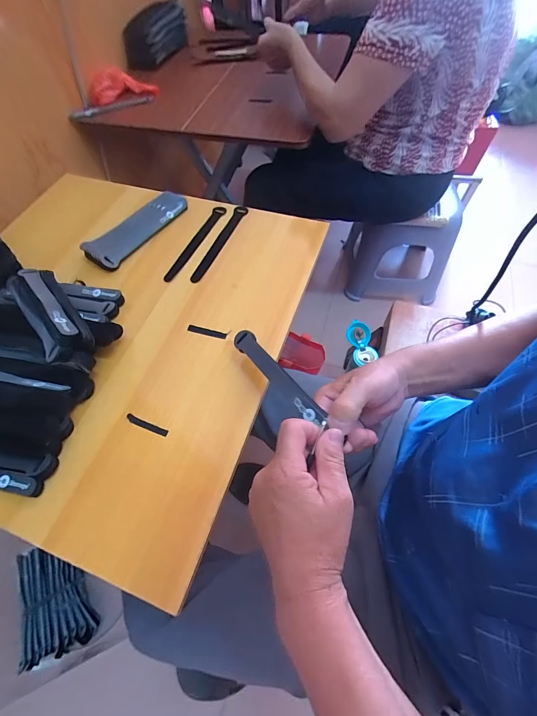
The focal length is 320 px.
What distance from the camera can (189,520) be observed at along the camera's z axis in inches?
13.85

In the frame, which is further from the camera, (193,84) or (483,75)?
(193,84)

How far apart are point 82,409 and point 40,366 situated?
0.255 ft

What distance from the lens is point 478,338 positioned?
35.0cm

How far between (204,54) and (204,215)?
656 millimetres

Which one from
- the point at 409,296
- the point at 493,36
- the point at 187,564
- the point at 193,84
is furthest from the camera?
the point at 409,296

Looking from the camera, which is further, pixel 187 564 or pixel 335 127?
pixel 335 127

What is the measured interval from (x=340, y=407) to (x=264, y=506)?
4.23 inches

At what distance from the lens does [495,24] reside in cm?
50.8

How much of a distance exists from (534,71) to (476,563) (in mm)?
2277

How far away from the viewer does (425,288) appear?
1047 mm

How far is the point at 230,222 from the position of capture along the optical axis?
580 mm

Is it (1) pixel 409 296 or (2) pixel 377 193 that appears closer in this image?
(2) pixel 377 193

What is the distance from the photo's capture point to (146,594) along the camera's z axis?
318 millimetres

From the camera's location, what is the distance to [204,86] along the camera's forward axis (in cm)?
88.7

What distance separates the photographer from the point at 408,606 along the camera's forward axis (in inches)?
12.55

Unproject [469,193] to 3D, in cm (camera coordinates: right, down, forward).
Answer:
(72.4, -59.3, 113.8)

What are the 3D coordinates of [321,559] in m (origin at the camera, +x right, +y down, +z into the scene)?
(0.038, 0.145, 0.228)

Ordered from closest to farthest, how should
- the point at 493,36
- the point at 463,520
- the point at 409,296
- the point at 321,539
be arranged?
the point at 321,539 < the point at 463,520 < the point at 493,36 < the point at 409,296

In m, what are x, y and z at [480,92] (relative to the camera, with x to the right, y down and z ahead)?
(0.397, -0.497, 0.591)

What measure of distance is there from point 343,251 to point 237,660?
1.245 m

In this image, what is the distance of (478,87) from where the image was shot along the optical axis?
580 millimetres

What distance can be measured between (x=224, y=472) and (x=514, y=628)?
272 millimetres
